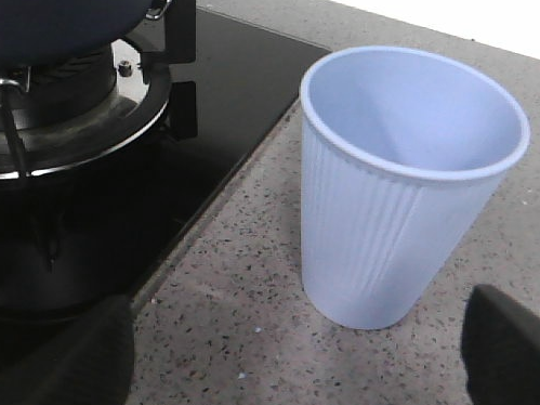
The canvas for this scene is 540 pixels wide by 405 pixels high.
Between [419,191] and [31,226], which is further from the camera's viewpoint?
[31,226]

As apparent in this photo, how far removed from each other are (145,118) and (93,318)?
240mm

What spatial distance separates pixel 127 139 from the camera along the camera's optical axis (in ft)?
1.010

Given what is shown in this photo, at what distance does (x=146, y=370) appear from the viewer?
220 mm

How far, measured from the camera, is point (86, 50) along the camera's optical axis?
10.37 inches

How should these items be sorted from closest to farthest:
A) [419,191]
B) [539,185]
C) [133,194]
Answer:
[419,191] < [133,194] < [539,185]

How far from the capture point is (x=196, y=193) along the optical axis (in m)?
0.291

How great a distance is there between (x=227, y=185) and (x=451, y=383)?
154mm

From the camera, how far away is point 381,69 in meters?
0.222

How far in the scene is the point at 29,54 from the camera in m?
0.245

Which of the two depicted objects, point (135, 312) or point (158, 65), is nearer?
point (135, 312)

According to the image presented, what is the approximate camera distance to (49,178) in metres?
0.283

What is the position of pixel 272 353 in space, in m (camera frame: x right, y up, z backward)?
(0.001, -0.064, -0.230)

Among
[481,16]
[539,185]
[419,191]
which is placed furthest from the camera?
[481,16]

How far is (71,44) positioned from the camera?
25.5cm

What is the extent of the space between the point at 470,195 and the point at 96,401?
129 millimetres

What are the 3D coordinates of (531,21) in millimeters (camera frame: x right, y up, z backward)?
(224, 155, -439)

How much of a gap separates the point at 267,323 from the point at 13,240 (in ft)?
0.409

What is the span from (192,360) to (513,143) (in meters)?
0.152

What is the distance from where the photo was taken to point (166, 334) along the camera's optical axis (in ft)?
0.763

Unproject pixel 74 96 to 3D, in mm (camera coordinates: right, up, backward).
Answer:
(-110, 59, -305)

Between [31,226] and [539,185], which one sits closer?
[31,226]

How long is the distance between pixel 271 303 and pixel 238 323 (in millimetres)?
18
